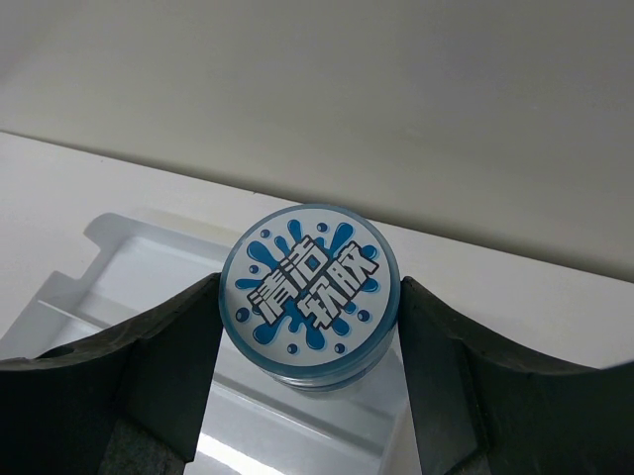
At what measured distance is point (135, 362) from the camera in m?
0.083

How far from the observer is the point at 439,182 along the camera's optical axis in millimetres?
228

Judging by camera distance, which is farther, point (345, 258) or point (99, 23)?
point (99, 23)

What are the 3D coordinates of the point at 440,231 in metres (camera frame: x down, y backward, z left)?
(-0.003, -0.274, -0.081)

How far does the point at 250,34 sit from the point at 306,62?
3.0cm

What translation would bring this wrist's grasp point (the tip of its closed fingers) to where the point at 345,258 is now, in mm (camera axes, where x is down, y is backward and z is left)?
(-11, 17, -12)

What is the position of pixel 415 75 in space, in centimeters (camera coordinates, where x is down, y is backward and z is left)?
(-7.0, -17.0, -3.9)

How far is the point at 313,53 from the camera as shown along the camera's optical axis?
7.16 inches

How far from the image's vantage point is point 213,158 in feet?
1.041

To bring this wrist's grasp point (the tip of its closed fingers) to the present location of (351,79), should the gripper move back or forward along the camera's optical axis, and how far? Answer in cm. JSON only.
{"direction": "forward", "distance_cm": 3.7}

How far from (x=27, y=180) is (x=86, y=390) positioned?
44.0 cm

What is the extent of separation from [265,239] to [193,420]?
0.204ft

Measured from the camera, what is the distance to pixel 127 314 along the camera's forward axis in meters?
0.286

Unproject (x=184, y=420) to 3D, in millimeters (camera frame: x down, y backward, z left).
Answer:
(54, -112, 41)

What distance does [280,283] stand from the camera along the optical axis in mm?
131

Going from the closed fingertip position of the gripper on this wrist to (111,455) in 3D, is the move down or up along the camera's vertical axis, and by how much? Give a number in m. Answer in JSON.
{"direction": "down", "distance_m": 0.025}

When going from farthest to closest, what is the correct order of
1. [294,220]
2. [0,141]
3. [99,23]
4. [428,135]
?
[0,141]
[99,23]
[428,135]
[294,220]

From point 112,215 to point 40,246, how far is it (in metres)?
0.107

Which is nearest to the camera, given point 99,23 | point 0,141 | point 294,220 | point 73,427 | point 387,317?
point 73,427

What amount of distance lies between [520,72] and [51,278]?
0.322 metres

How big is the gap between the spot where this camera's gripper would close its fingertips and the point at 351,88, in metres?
0.103

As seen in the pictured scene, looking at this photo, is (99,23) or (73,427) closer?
(73,427)

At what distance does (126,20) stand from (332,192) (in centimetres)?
16.4

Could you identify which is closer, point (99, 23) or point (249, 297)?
point (249, 297)

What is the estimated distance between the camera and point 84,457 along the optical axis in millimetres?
70

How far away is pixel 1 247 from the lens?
35.8 centimetres

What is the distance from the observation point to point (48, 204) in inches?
14.79
